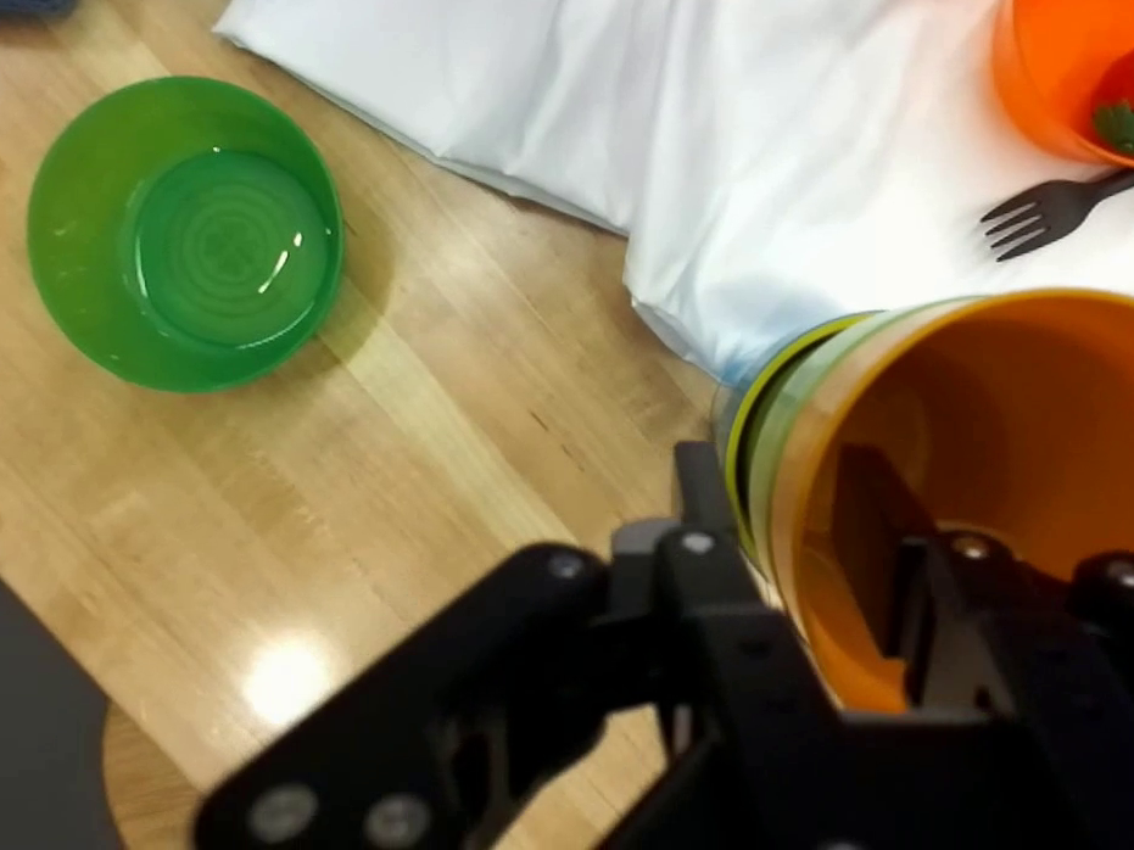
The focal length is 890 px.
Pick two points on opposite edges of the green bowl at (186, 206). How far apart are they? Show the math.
Real size ≈ 12.0 cm
Opposite edges: (185, 77), (185, 391)
Apparent size = 391 - 77 = 314 px
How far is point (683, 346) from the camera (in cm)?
38.2
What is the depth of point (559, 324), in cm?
39.2
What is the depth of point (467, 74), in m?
0.384
